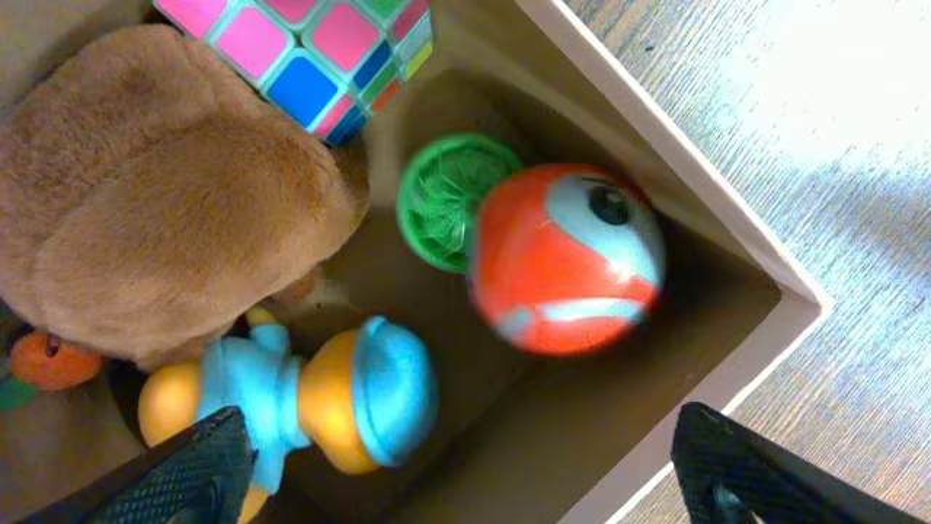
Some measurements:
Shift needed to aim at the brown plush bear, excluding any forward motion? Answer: 7.3 cm left and 3.3 cm up should do it.
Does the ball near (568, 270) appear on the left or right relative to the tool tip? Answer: Going by the photo, right.
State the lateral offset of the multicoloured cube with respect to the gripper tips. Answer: Approximately 4.0 cm left.
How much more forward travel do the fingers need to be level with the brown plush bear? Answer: Something like 4.3 cm.
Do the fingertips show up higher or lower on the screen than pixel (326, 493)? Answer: The fingertips are higher in the image.
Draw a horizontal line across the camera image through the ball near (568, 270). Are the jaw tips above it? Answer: No.
